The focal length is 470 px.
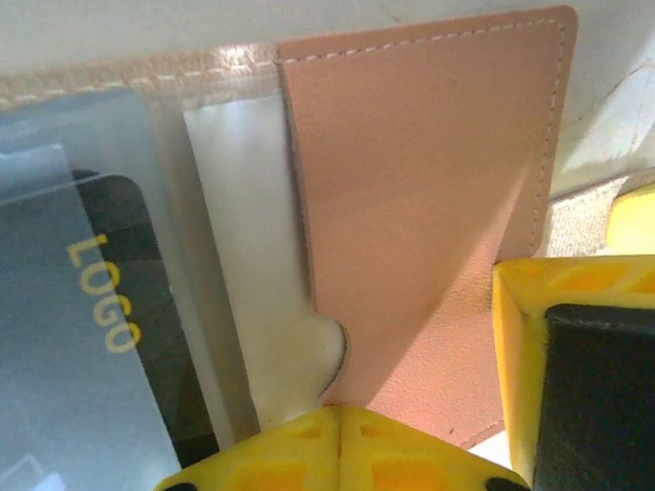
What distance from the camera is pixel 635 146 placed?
4.57 inches

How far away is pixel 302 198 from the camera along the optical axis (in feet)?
0.229

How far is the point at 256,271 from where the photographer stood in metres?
0.071

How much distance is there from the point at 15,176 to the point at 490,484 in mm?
69

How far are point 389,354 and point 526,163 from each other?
0.151 feet

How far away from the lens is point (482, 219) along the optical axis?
0.295 ft

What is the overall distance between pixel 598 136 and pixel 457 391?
6.7 cm

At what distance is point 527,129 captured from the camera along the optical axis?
0.286 feet

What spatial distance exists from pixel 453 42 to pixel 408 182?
0.023 m

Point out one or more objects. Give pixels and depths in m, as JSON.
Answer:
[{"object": "credit card", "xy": [60, 366], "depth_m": 0.058}, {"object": "card holder", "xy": [428, 188], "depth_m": 0.080}]

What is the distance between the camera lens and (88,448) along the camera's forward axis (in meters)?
0.063

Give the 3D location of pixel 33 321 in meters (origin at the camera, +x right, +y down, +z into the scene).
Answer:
(-0.034, 0.009, 0.054)

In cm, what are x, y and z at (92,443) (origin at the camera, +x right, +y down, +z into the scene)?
(-3.2, 2.7, 6.4)

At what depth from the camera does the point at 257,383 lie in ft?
0.258

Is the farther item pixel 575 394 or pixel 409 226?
pixel 409 226

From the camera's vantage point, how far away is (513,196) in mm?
92

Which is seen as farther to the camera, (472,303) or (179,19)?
(472,303)

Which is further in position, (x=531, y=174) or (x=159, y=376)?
(x=531, y=174)
